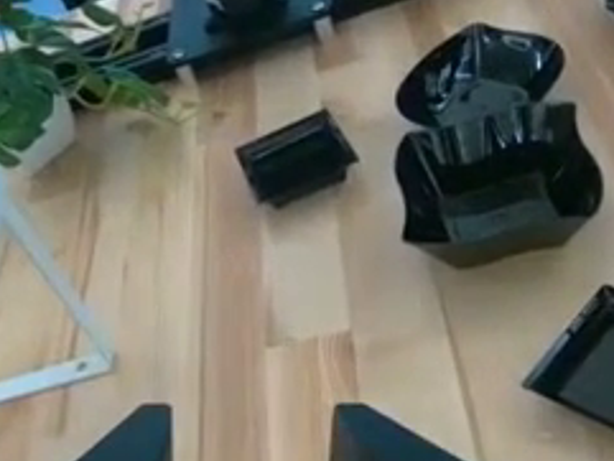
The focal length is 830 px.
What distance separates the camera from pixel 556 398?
0.343 metres

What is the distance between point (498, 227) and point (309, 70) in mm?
237

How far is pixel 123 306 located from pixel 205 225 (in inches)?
2.83

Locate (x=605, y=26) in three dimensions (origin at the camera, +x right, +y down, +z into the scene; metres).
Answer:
(0.172, -0.118, 0.529)

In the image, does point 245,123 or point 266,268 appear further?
point 245,123

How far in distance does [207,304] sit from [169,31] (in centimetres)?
28.2

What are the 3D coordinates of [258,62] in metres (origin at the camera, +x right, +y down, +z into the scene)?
(-0.038, -0.123, 0.622)

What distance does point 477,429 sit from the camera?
352 mm

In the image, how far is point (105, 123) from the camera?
626 mm

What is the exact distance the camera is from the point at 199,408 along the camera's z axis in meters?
0.399

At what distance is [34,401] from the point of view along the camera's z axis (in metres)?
0.435

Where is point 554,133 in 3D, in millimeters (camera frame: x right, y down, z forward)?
(116, -45, 423)

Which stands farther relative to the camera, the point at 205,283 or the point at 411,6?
the point at 411,6

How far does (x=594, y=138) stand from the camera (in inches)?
18.18

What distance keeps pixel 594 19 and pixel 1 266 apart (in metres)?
0.403

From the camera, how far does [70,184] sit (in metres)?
0.582

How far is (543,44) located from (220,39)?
236mm

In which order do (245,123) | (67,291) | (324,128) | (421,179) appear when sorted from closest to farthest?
1. (67,291)
2. (421,179)
3. (324,128)
4. (245,123)

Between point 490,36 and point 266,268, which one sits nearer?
point 266,268

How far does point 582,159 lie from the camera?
1.362 feet

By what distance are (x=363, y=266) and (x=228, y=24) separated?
0.885 feet

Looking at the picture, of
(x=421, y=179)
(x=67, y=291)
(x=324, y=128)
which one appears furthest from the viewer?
(x=324, y=128)

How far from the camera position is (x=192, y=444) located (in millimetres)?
385
